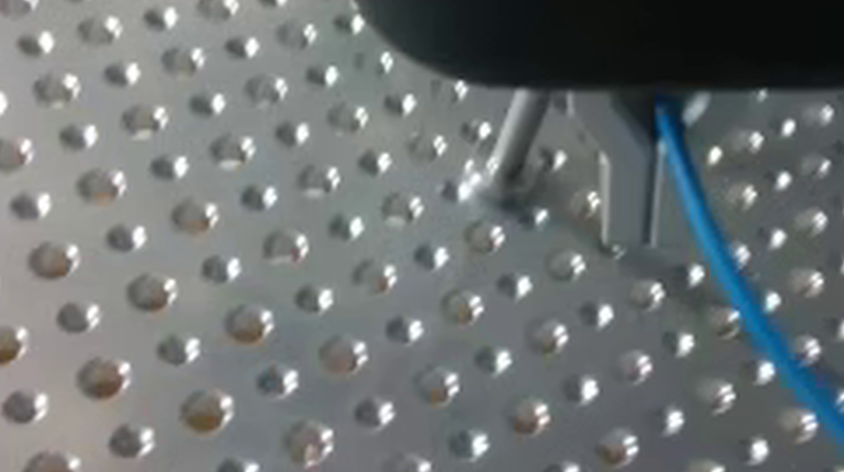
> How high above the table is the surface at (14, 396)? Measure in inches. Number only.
0.0
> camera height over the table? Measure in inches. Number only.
8.0
